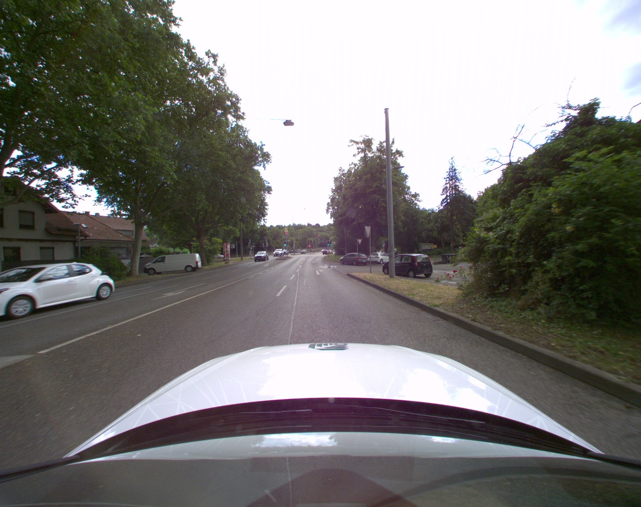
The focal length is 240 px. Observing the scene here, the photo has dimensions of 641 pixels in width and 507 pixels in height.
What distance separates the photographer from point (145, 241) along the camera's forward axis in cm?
6189

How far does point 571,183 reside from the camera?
3.95 m

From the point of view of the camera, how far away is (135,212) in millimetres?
19156

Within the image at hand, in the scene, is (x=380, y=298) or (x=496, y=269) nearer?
(x=496, y=269)

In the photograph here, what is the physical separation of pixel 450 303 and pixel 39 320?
10843mm

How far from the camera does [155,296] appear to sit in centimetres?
951

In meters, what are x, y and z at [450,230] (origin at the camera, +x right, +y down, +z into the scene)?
(22.80, -3.81, 43.57)

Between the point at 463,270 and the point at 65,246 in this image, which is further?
the point at 65,246

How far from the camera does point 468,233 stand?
6.58 m

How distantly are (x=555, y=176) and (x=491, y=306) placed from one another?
2837mm

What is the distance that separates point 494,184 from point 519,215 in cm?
235

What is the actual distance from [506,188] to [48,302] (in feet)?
42.5

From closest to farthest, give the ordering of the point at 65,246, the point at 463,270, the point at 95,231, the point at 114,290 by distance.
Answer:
the point at 463,270 → the point at 114,290 → the point at 65,246 → the point at 95,231

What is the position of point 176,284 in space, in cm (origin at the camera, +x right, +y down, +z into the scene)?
(-875, 188, 1411)

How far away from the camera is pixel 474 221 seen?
6521 mm

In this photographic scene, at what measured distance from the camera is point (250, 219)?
38.2 metres

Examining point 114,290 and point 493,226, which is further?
point 114,290

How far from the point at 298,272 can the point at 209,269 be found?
13.2m

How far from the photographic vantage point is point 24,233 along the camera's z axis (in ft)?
56.6

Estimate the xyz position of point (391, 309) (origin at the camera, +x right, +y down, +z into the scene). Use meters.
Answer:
(1.87, 1.59, 6.79)

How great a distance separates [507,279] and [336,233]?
167ft

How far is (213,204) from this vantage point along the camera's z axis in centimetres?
2492

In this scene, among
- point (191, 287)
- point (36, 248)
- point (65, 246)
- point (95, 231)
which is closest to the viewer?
point (191, 287)
